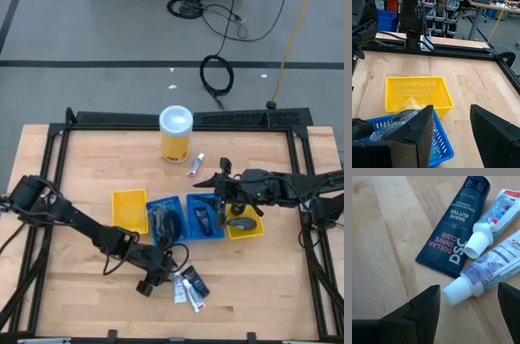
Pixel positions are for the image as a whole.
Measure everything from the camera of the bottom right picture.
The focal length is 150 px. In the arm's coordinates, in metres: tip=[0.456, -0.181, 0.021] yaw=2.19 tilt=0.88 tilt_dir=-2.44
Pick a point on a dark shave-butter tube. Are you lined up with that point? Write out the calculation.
Dark shave-butter tube: at (452, 243)
Going straight down, the gripper lands at: (468, 291)
Gap right in the picture ≈ -0.014 m
Gap up in the picture ≈ 0.046 m
Picture right, in the arm's axes = (cos(yaw), sin(yaw)) = (cos(2.19), sin(2.19)) = (-0.580, 0.814)
Picture up, in the arm's axes = (-sin(yaw), cos(yaw)) = (-0.814, -0.580)
Move = gap right × picture right + gap up × picture up = -0.014 × (-0.580, 0.814) + 0.046 × (-0.814, -0.580) = (-0.029, -0.038) m
Goal = tip + move = (0.456, -0.181) + (-0.029, -0.038) = (0.427, -0.219) m
Distance to move = √((-0.029)² + (-0.038)²) = 0.048 m
Lined up (within 0.02 m)? 0.048 ≥ 0.02, so no
